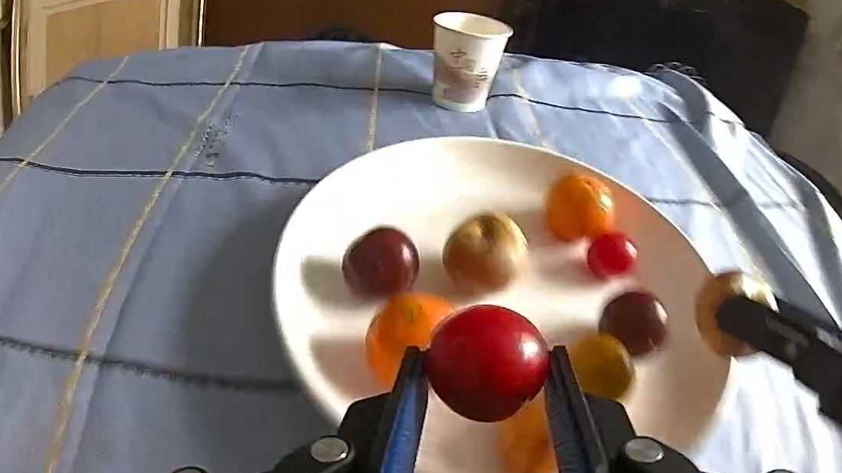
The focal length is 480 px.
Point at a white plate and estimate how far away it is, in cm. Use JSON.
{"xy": [330, 231], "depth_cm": 26.3}
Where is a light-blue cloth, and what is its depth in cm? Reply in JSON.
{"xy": [129, 231], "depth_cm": 25.1}
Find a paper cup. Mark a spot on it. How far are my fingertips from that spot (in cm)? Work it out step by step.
Where the fingertips would meet: at (483, 369), depth ≈ 13.1 cm
Paper cup: at (469, 61), depth ≈ 41.4 cm
Forward = object depth - fingertip depth = 41.4 - 13.1 = 28.3 cm
Right of the fingertips ≈ -1.4 cm
Down from the fingertips ≈ -20.4 cm
Straight-line distance = √(forward² + right² + down²) = √(28.3² + (-1.4)² + (-20.4)²) = 34.9 cm
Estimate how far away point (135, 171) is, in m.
0.293
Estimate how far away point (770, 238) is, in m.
0.379
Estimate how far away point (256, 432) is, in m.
0.188
